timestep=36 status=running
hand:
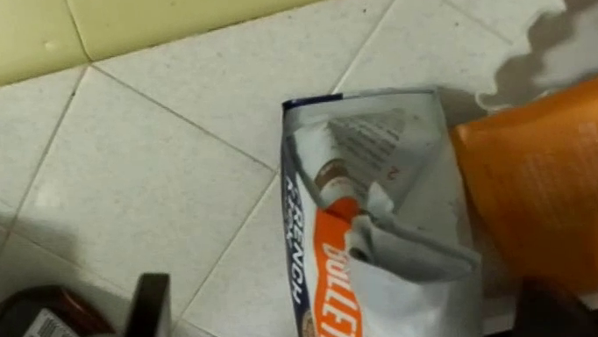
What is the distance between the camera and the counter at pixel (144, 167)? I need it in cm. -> Around 33.3 cm.
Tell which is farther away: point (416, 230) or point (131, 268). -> Point (131, 268).
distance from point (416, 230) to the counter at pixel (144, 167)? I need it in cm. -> Around 18.8 cm.
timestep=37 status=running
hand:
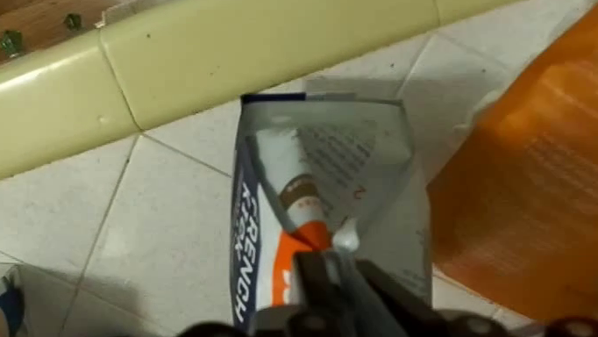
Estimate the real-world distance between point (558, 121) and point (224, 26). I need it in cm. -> Around 15.3 cm.
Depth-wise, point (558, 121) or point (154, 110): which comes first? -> Point (558, 121).
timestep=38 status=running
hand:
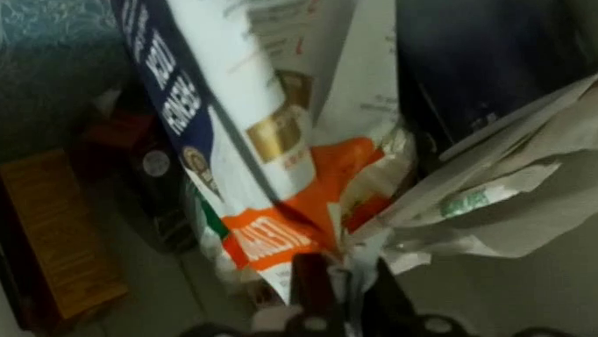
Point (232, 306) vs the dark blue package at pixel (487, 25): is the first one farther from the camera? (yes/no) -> Yes.
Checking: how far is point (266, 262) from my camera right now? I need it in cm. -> Around 17.8 cm.
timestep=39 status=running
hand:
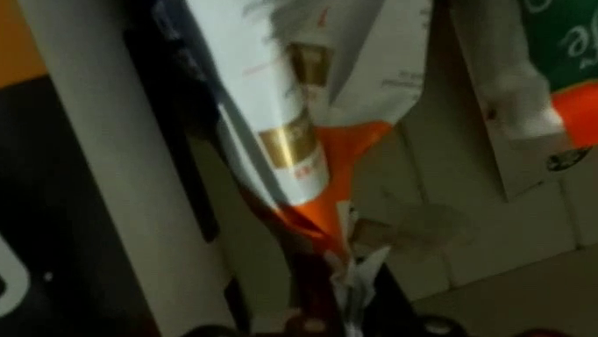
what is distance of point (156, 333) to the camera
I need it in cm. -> Around 14.3 cm.
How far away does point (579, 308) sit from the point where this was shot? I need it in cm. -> Around 36.8 cm.
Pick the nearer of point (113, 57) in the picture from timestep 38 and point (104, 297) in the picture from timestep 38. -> Point (113, 57) in the picture from timestep 38.
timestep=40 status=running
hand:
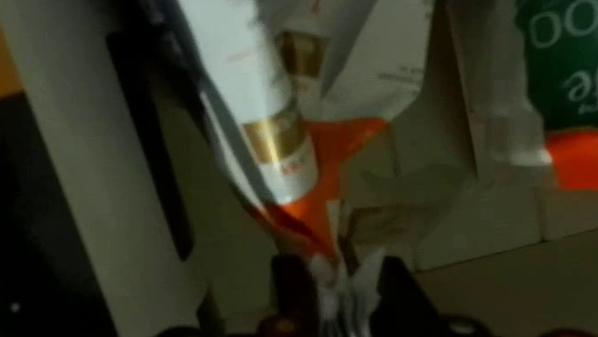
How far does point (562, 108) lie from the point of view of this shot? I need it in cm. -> Around 17.1 cm.
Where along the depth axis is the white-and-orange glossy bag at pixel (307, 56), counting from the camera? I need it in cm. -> Around 14.8 cm.
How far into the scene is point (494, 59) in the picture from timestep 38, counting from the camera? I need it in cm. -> Around 32.1 cm.
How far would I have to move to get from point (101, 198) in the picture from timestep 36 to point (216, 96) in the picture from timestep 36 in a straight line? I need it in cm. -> Around 8.6 cm.
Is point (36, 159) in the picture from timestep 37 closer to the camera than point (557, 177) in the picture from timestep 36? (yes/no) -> No.
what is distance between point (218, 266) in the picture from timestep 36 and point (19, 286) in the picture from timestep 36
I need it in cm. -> Around 12.1 cm.
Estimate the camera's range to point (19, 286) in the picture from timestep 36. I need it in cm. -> Around 36.1 cm.
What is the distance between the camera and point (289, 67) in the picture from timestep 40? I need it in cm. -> Around 14.5 cm.
